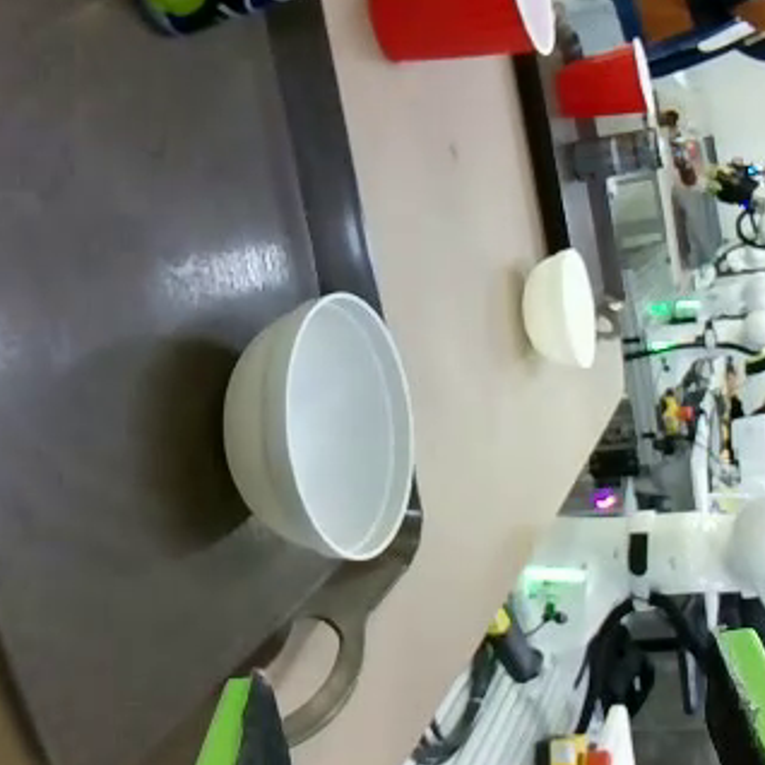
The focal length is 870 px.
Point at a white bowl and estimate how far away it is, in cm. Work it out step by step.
Position in the image: (559, 292)
Edge pixels: (559, 253), (559, 362)
Apparent span = 362 - 253 = 109 px
Real span ~ 9.9 cm
Distance = focal length * real span / apparent span = 870 * 9.9 / 109 = 79.0 cm
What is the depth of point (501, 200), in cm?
80.2
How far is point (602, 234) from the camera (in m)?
1.20
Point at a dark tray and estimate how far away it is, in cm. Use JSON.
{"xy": [109, 196], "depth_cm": 30.4}
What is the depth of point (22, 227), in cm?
26.3
